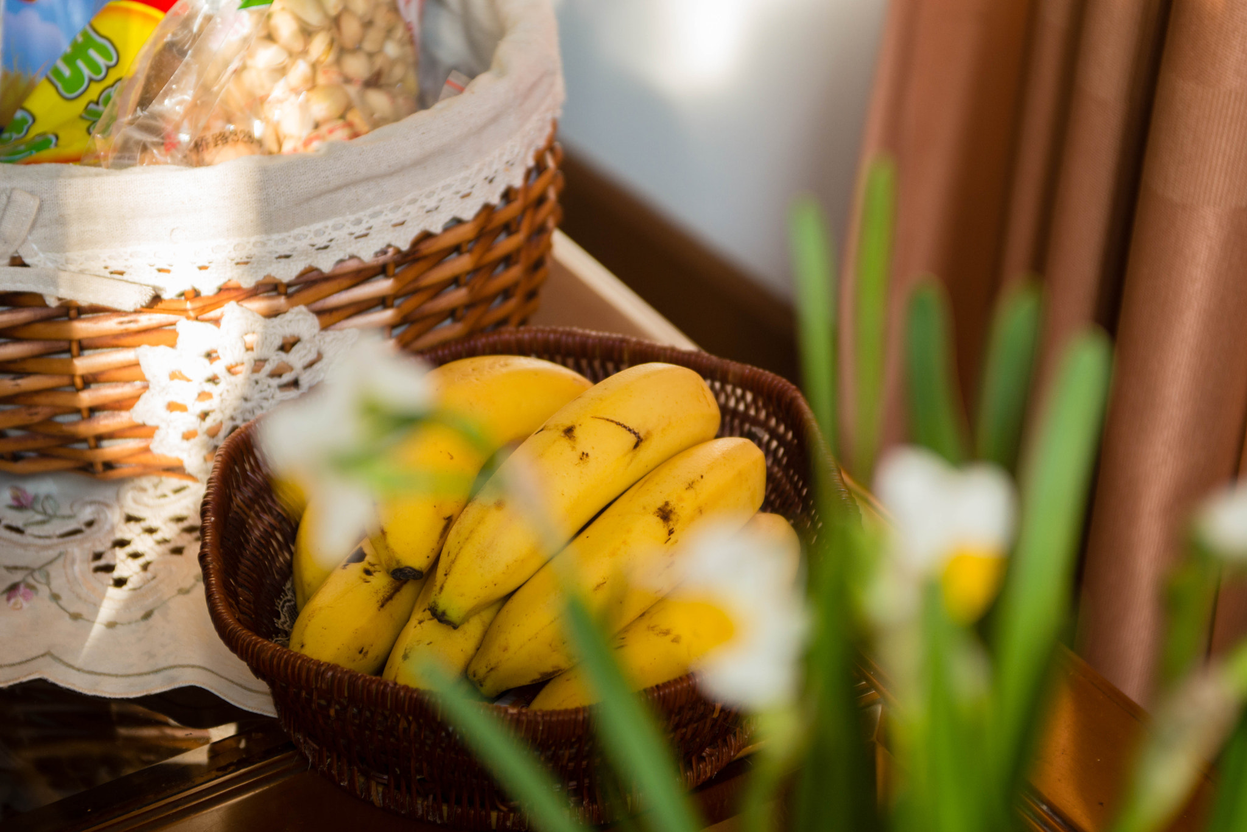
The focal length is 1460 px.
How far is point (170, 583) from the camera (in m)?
0.673
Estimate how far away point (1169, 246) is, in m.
0.813
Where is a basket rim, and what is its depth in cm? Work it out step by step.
Location: (413, 696)
Opposite edges: (228, 646), (807, 402)
Span in pixels = sqrt((807 - 228)^2 + (646 - 402)^2) = 628 px
Real span: about 22.1 cm
Depth = focal length * real span / span in pixels = 1460 * 22.1 / 628 = 51.4 cm
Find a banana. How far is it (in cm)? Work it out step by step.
Location: (620, 560)
Opposite edges: (475, 683), (755, 445)
Span in pixels = sqrt((755 - 475)^2 + (683 - 445)^2) = 367 px
Real span: about 14.0 cm
Depth = focal length * real span / span in pixels = 1460 * 14.0 / 367 = 55.7 cm
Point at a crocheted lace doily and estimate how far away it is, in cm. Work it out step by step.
Location: (229, 378)
Opposite edges: (142, 423), (357, 331)
Span in pixels = sqrt((357 - 142)^2 + (423 - 331)^2) = 234 px
Real span: about 10.7 cm
Depth = focal length * real span / span in pixels = 1460 * 10.7 / 234 = 66.8 cm
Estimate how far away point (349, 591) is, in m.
0.583
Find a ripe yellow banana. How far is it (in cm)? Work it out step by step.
Location: (569, 481)
Opposite edges: (429, 602), (696, 373)
Span in pixels = sqrt((696 - 429)^2 + (602 - 373)^2) = 352 px
Real span: about 13.9 cm
Depth = focal length * real span / span in pixels = 1460 * 13.9 / 352 = 57.7 cm
